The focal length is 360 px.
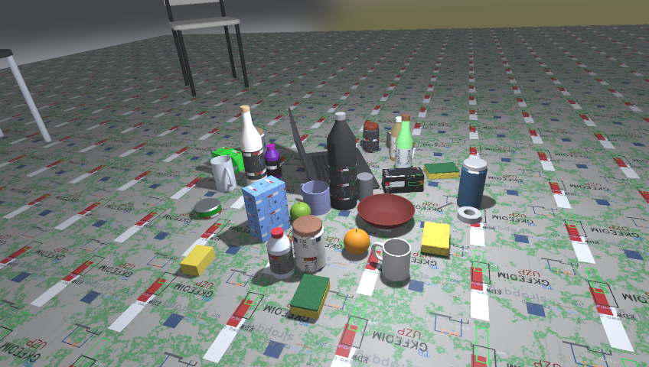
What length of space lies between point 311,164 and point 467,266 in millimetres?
732

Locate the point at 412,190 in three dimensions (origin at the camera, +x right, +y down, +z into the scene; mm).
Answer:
(300, 25, 1229)

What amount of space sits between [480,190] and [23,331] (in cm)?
122.2

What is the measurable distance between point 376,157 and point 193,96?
1.61 metres

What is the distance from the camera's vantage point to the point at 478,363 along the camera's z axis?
681mm

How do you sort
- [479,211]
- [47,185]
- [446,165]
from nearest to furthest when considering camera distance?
[479,211] < [446,165] < [47,185]

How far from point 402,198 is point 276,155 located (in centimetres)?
49.6

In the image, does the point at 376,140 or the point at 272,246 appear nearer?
the point at 272,246

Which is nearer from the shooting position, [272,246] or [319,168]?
[272,246]

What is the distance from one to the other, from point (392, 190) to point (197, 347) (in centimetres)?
76.1

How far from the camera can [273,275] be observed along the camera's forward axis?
91.4cm

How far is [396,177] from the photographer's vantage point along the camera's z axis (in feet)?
3.94

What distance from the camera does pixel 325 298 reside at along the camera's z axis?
838 millimetres

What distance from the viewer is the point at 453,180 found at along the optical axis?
128.5 cm

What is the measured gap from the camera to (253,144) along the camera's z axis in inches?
48.43

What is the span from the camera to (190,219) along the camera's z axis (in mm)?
1166

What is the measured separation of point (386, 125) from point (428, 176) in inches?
22.33

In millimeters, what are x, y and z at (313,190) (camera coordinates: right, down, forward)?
(-37, 24, 1196)

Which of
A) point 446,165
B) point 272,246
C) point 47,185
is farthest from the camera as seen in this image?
point 47,185

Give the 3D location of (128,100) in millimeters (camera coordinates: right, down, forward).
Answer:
(-1384, -586, 2529)

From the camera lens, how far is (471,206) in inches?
43.51

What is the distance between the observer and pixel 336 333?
757 millimetres

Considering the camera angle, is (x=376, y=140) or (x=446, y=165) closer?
(x=446, y=165)
